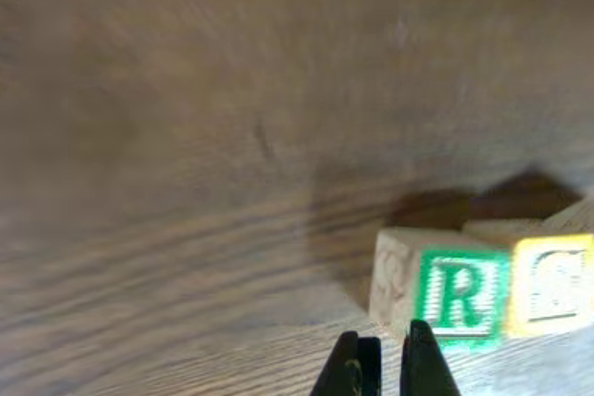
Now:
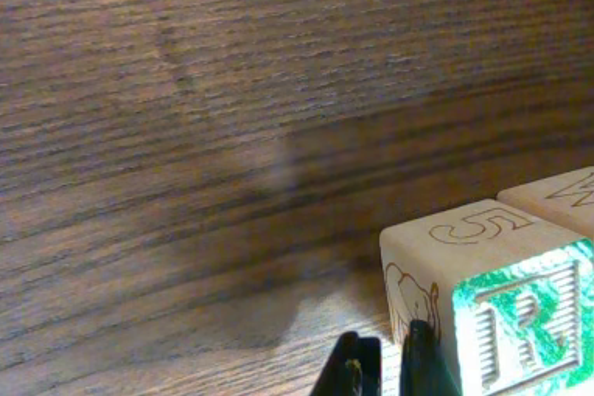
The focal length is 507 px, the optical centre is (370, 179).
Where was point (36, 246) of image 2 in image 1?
[178, 250]
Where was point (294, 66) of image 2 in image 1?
[332, 143]
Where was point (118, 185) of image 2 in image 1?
[227, 214]
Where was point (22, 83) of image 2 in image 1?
[180, 153]
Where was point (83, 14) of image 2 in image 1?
[215, 115]
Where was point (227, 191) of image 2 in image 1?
[290, 220]
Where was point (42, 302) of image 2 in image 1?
[179, 285]
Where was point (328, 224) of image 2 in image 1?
[351, 242]
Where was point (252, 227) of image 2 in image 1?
[304, 243]
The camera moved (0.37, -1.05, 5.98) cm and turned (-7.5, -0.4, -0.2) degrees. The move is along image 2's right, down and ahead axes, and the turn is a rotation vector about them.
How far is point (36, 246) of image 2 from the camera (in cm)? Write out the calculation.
Same point in image 1: (178, 250)
Lens distortion: small
Without the rotation = (178, 250) rotated by (7.5, 0.4, 0.2) degrees = (184, 182)
Shift in x = 184 - 36 = 148 px
Pixels from centre = 184 - 370 = -186 px
Depth = (focal length * move right - pixels from centre * move ahead) / shift = (507 * 0.37 - (-186) * 5.98) / 148 = (187.59 - (-1112.28)) / 148 = 1299.87 / 148 = 8.8 cm
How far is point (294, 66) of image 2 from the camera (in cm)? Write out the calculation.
Same point in image 1: (332, 143)
Lens distortion: small
Without the rotation = (332, 143) rotated by (7.5, 0.4, 0.2) degrees = (335, 75)
Shift in x = 335 - 294 = 41 px
Pixels from centre = 335 - 370 = -35 px
Depth = (focal length * move right - pixels from centre * move ahead) / shift = (507 * 0.37 - (-35) * 5.98) / 41 = (187.59 - (-209.3)) / 41 = 396.89 / 41 = 9.7 cm
